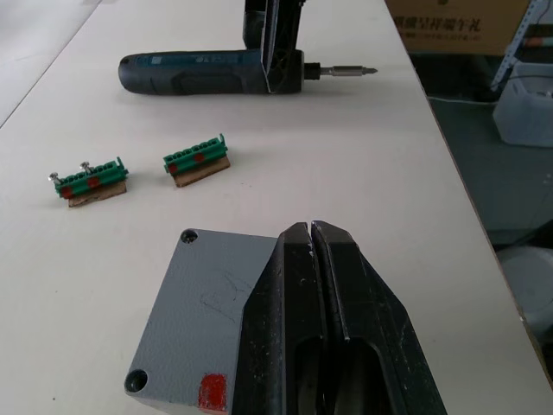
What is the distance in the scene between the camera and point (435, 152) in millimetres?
265

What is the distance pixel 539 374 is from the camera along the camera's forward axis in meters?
0.168

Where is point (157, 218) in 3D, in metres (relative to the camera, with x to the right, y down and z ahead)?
(-0.084, 0.009, 0.239)

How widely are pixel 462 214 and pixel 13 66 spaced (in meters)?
0.480

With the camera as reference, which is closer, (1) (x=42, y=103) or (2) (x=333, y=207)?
(2) (x=333, y=207)

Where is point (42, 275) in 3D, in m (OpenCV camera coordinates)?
(-0.150, 0.045, 0.214)

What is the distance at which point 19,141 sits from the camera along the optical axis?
296 mm

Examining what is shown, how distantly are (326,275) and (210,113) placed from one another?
26.4cm

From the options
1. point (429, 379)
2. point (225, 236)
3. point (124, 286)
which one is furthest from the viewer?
point (124, 286)

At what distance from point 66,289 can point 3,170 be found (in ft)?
0.463

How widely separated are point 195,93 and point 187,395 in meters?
0.266

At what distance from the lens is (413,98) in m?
0.306

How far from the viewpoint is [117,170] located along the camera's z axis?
25.0 centimetres

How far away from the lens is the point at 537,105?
1.065 meters

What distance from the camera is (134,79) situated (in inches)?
11.93

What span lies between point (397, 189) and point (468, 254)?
6.4cm

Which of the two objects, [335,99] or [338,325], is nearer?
[338,325]

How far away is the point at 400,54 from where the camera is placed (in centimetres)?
35.0

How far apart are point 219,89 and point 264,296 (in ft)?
0.898

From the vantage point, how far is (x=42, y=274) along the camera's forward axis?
0.215 meters

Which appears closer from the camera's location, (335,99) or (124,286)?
(124,286)

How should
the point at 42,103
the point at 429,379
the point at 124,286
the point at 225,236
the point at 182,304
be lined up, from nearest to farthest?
1. the point at 429,379
2. the point at 182,304
3. the point at 225,236
4. the point at 124,286
5. the point at 42,103

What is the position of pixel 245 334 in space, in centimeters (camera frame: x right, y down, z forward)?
(-0.6, 2.3, 6.1)
